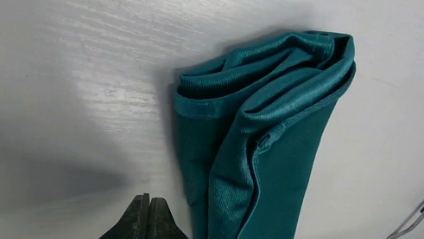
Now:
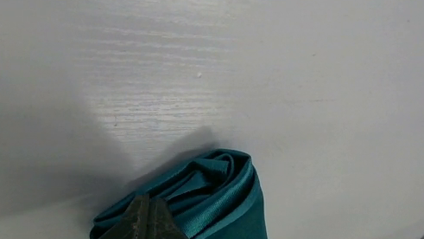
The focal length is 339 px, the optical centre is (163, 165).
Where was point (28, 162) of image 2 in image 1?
[159, 74]
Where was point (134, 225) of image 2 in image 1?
on the gripper
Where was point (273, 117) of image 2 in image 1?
hidden
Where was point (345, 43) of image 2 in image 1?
[413, 32]
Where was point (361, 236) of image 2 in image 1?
[358, 220]
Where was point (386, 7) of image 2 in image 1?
out of view
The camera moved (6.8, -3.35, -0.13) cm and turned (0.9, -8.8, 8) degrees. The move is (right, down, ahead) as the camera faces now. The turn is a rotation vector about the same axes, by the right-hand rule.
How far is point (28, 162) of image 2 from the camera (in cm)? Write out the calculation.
Match in image 1: (159, 74)
Lens distortion: small
With the camera's turn undone = (159, 74) rotated by (-0.9, 8.8, -8) degrees = (199, 77)
Shift in x = 199 − 28 = 171 px
Pixels from centre = 199 − 163 = 36 px
Depth = (focal length × move right − pixels from centre × move ahead) / shift = (339 × 6.8 − 36 × (-0.13)) / 171 = (2305.2 − (-4.68)) / 171 = 2309.88 / 171 = 13.5 cm
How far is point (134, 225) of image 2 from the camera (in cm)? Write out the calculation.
Match in image 1: it moves with the camera, so can't triangulate
Depth by eye ≈ 10.5 cm
